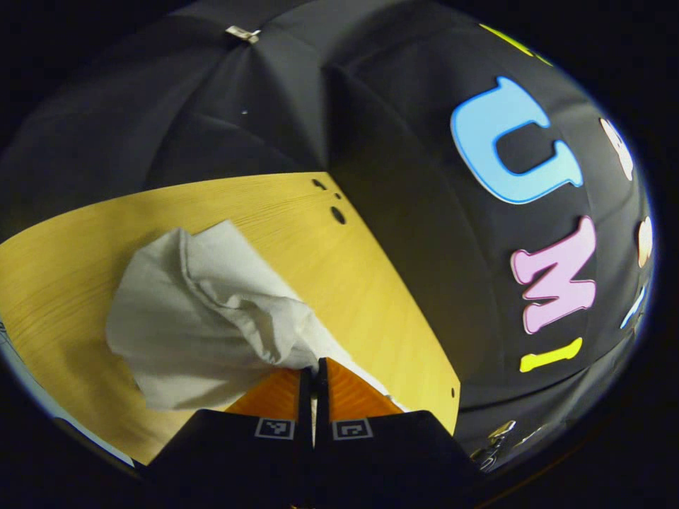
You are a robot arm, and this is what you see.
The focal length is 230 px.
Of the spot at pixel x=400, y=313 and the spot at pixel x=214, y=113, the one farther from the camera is the spot at pixel x=400, y=313.
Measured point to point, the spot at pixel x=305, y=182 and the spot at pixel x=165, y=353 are 50 centimeters apart.
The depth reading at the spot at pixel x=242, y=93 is 34 centimeters.
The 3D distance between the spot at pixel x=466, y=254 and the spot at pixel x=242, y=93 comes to 66 centimeters.
